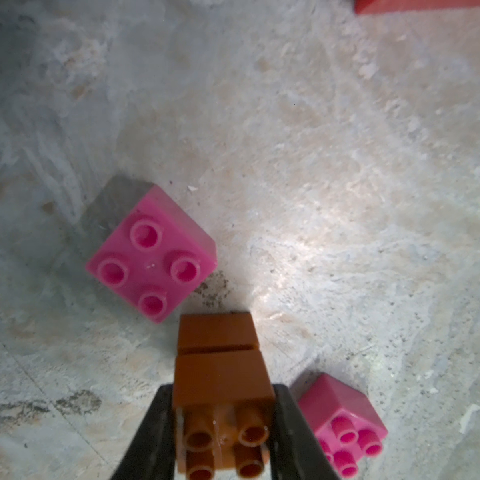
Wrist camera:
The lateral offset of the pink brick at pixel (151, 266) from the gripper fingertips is 2.3 cm to the left.
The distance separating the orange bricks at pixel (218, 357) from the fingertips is 1.5 cm.
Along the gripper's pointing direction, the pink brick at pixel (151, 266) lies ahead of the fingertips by 1.3 cm.
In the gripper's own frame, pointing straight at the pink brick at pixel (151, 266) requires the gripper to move up.
